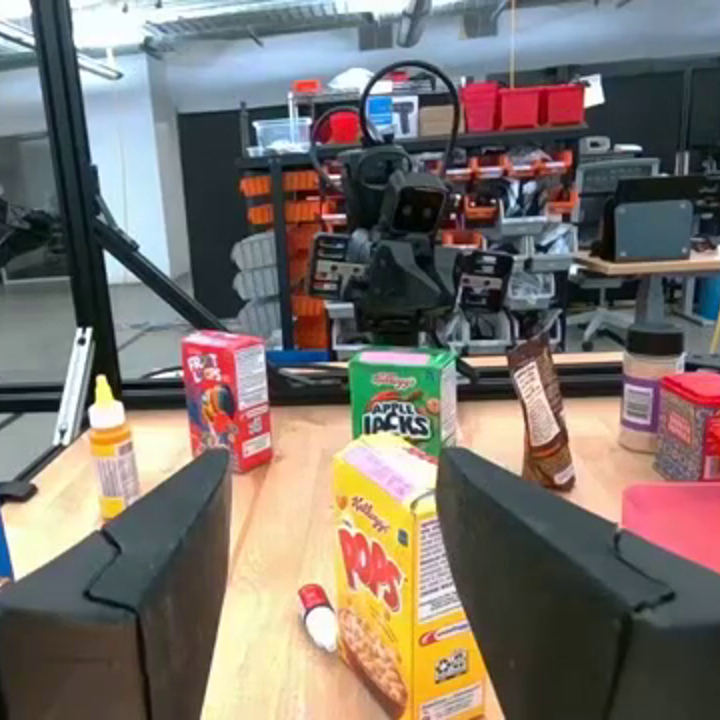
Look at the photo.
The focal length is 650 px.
To tap the small bottle seen at <109, 427> on the edge farthest from the gripper, which edge should the gripper aim for, right or left as seen by the camera? left
Which word, left or right, makes 'the small bottle seen at <109, 427> is not to the ___ of the gripper' false from the camera's view? left
